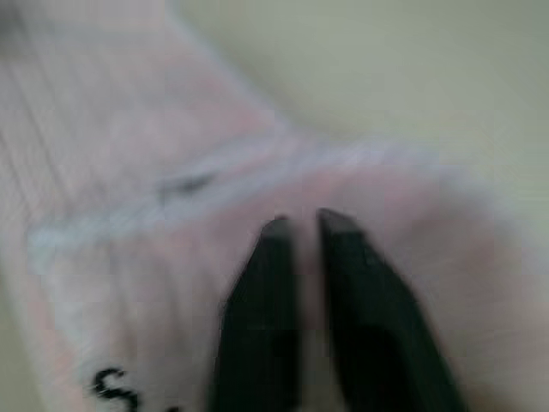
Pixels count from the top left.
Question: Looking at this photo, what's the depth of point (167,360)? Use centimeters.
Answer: I'd say 8.0 cm.

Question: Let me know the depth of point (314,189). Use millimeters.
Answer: 109 mm, roughly.

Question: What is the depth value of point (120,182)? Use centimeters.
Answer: Roughly 11.9 cm from the viewpoint.

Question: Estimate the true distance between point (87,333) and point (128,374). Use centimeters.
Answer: The distance is about 1.6 cm.

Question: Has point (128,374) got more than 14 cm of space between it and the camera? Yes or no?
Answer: no

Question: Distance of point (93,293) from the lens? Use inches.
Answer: Somewhere near 3.5 in.

